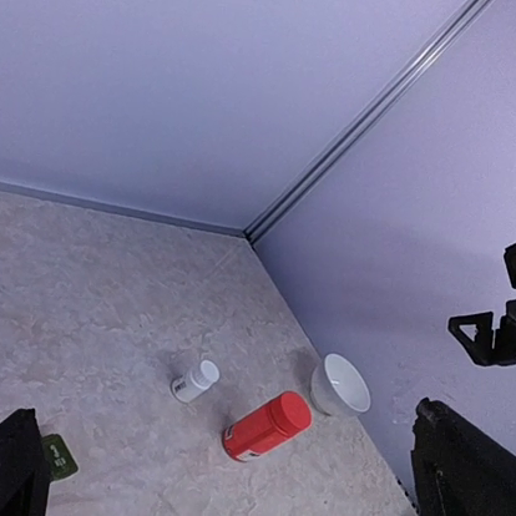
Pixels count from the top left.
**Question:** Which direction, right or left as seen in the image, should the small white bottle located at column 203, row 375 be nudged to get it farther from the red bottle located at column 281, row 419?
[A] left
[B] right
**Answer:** A

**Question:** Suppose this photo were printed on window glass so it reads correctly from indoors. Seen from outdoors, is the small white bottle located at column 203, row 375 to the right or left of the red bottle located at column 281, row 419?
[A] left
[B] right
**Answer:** B

